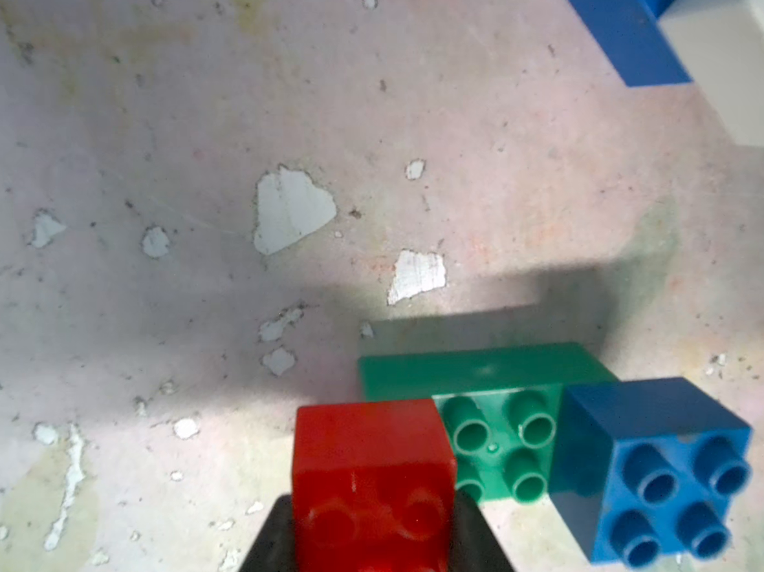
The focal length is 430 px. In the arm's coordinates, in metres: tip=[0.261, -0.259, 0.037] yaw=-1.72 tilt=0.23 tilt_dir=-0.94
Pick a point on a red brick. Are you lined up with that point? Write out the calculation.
Red brick: at (370, 455)
Spot straight below the gripper: (373, 498)
Gap right in the image ≈ -0.002 m
Gap up in the image ≈ 0.018 m
Image right, in the arm's axes = (cos(yaw), sin(yaw)) = (cos(-1.72), sin(-1.72)) = (-0.149, -0.989)
Image up, in the arm's axes = (-sin(yaw), cos(yaw)) = (0.989, -0.149)
Move = gap right · image right + gap up · image up = -0.002 · (-0.149, -0.989) + 0.018 · (0.989, -0.149) = (0.018, -0.001) m
New position = tip + move = (0.261, -0.259) + (0.018, -0.001) = (0.279, -0.260) m
Distance to move = √(0.018² + (-0.001)²) = 0.018 m
Lined up (within 0.02 m)? 0.018 < 0.02, so yes
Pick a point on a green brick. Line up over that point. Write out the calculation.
Green brick: at (497, 434)
Spot straight below the gripper: (373, 498)
Gap right in the image ≈ 0.031 m
Gap up in the image ≈ 0.007 m
Image right, in the arm's axes = (cos(yaw), sin(yaw)) = (cos(-1.72), sin(-1.72)) = (-0.149, -0.989)
Image up, in the arm's axes = (-sin(yaw), cos(yaw)) = (0.989, -0.149)
Move = gap right · image right + gap up · image up = 0.031 · (-0.149, -0.989) + 0.007 · (0.989, -0.149) = (0.002, -0.032) m
New position = tip + move = (0.261, -0.259) + (0.002, -0.032) = (0.263, -0.291) m
Distance to move = √(0.002² + (-0.032)²) = 0.032 m
Lined up before moving (within 0.02 m)? 0.032 ≥ 0.02, so no
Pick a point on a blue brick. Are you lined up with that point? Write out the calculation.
Blue brick: at (653, 467)
Spot straight below the gripper: (373, 498)
Gap right in the image ≈ 0.054 m
Gap up in the image ≈ 0.013 m
Image right, in the arm's axes = (cos(yaw), sin(yaw)) = (cos(-1.72), sin(-1.72)) = (-0.149, -0.989)
Image up, in the arm's axes = (-sin(yaw), cos(yaw)) = (0.989, -0.149)
Move = gap right · image right + gap up · image up = 0.054 · (-0.149, -0.989) + 0.013 · (0.989, -0.149) = (0.005, -0.055) m
New position = tip + move = (0.261, -0.259) + (0.005, -0.055) = (0.266, -0.314) m
Distance to move = √(0.005² + (-0.055)²) = 0.055 m
Lined up (within 0.02 m)? 0.055 ≥ 0.02, so no
